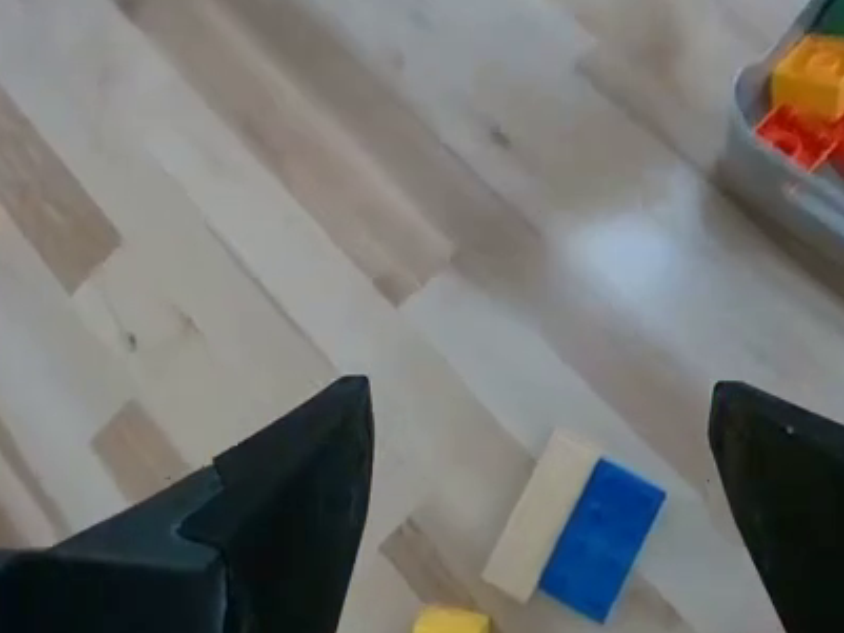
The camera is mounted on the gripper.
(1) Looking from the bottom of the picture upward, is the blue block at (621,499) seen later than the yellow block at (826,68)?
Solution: no
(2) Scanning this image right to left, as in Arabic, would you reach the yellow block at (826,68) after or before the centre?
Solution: before
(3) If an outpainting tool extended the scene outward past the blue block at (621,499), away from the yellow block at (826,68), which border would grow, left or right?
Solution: left
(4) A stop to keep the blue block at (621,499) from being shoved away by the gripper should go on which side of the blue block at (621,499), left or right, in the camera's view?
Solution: right
